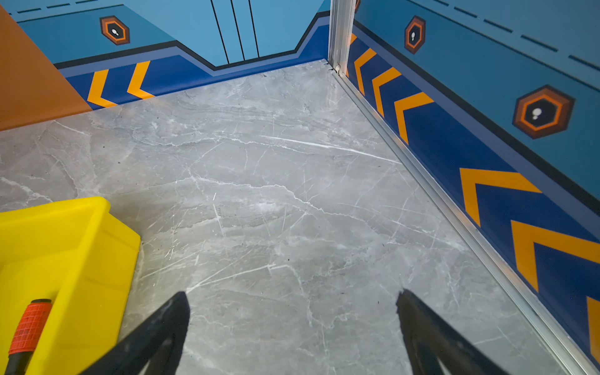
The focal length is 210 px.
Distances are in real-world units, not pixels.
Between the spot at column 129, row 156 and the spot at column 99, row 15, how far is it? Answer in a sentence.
Taking depth into account, the spot at column 99, row 15 and the spot at column 129, row 156 are 25.1 cm apart.

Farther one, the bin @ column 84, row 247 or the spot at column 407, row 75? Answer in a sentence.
Comparing the spot at column 407, row 75 and the bin @ column 84, row 247, the more distant object is the spot at column 407, row 75.

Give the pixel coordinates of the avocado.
I don't see an avocado.

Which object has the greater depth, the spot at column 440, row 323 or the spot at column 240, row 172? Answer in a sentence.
Comparing the spot at column 240, row 172 and the spot at column 440, row 323, the more distant object is the spot at column 240, row 172.

